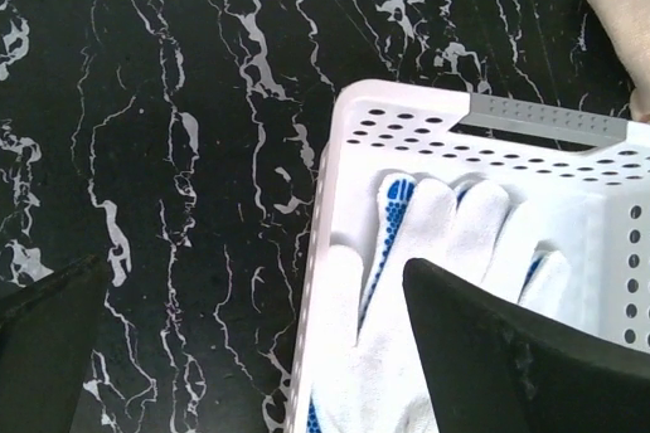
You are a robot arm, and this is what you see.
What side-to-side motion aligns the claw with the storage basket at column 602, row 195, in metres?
right: 0.221 m
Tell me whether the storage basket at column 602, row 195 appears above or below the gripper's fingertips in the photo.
above
